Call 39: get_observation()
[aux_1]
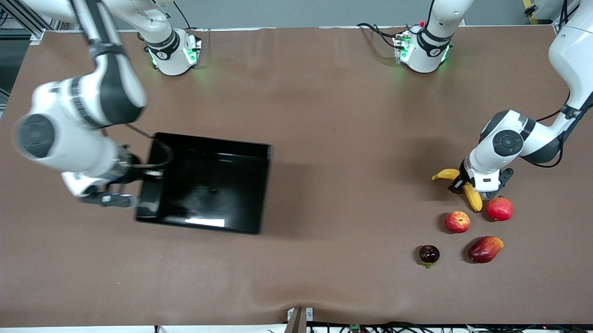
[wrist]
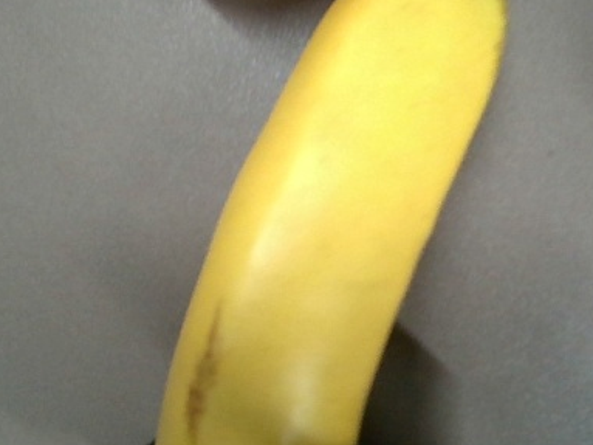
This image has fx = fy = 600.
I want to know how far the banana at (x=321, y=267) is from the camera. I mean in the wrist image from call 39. 4.0 inches.
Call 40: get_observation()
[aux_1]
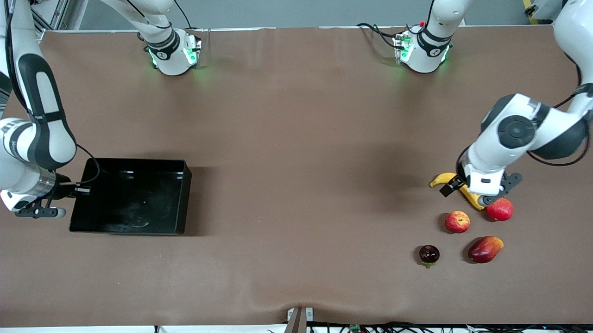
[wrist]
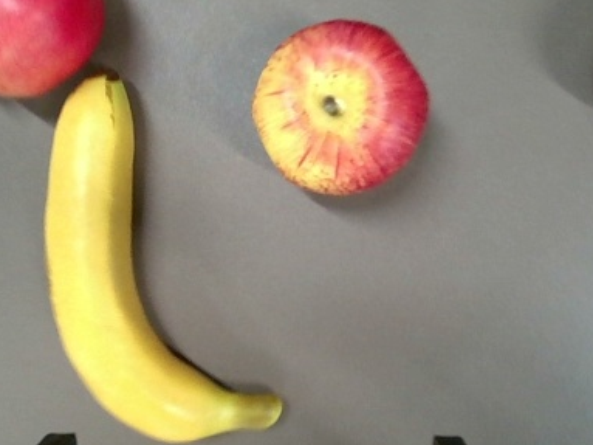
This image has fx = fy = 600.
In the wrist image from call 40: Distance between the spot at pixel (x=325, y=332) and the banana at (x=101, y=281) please 4.5 inches.
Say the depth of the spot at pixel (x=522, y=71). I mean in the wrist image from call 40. 11.5 inches.
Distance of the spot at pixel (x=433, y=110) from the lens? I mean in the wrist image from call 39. 4.1 inches.
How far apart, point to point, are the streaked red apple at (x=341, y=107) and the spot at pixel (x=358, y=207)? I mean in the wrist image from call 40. 2.9 inches.
